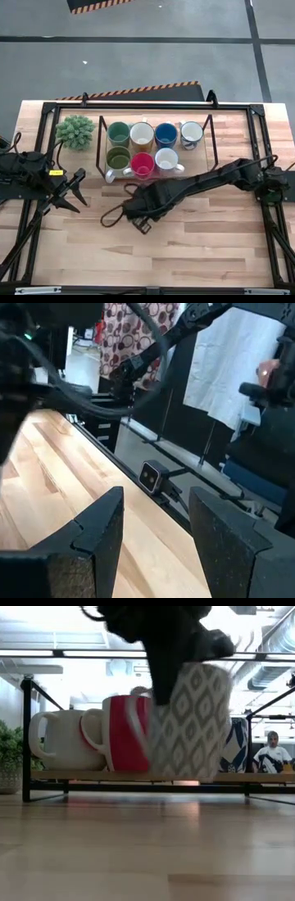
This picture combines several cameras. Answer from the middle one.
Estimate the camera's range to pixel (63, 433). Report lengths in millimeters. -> 622 mm, roughly.
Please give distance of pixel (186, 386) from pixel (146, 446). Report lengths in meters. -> My estimate is 0.664 m.
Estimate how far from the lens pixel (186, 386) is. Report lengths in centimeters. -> 235.6 cm, roughly.
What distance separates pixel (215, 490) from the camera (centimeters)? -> I'd estimate 206.5 cm.
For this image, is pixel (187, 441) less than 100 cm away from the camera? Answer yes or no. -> no
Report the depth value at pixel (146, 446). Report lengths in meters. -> Its depth is about 2.563 m.
